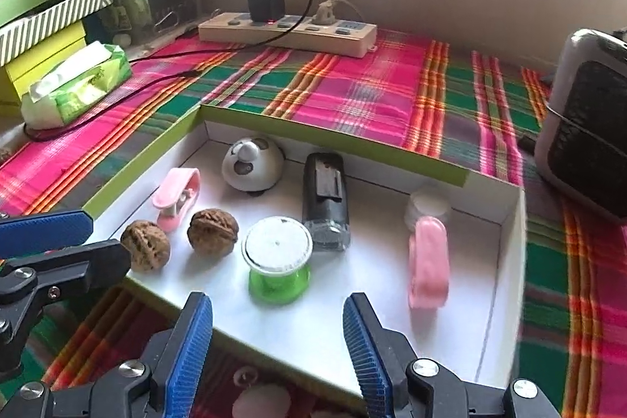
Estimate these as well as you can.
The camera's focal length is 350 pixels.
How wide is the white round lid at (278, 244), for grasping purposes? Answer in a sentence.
The span of the white round lid at (278, 244) from edge to edge is 3.4 centimeters.

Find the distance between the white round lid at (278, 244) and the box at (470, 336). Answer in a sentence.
The vector from the white round lid at (278, 244) to the box at (470, 336) has a length of 11.3 centimeters.

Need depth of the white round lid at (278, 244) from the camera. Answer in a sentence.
The depth of the white round lid at (278, 244) is 16.8 centimeters.

